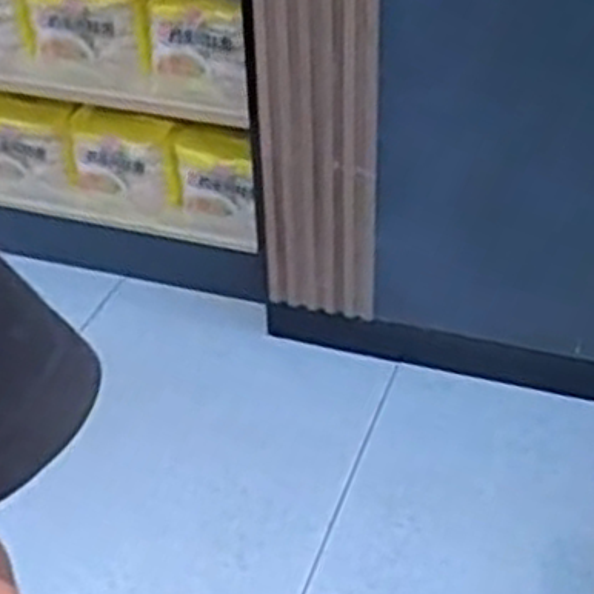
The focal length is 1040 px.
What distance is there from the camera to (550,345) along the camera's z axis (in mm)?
1700

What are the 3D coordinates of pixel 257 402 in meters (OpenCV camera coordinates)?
(-0.066, 0.181, 1.794)

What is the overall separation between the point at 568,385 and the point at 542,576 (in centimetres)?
38.5

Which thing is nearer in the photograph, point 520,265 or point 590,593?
point 590,593

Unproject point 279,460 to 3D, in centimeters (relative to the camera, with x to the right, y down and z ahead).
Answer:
(-2.8, 26.7, 169.8)

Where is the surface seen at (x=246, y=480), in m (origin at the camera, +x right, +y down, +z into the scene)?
(-0.078, 0.292, 1.656)

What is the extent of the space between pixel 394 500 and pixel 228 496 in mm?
259

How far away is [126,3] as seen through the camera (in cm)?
175.3

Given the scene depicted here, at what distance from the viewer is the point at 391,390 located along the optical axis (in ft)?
5.922

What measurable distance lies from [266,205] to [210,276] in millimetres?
218

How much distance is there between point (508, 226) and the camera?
1756mm

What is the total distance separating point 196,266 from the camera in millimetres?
1970

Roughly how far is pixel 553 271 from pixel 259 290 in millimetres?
537

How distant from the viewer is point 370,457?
5.536ft

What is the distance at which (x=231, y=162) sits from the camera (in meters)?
1.845

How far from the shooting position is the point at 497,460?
1.677 m

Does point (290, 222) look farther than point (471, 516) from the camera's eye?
Yes

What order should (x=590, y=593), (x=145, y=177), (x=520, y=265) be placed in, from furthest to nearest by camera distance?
(x=145, y=177) > (x=520, y=265) > (x=590, y=593)

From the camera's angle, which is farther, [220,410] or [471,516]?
[220,410]

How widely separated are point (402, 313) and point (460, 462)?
28.3cm

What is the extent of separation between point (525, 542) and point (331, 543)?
290 millimetres

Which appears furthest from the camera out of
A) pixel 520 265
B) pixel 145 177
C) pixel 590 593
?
pixel 145 177

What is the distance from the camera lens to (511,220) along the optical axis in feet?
5.744
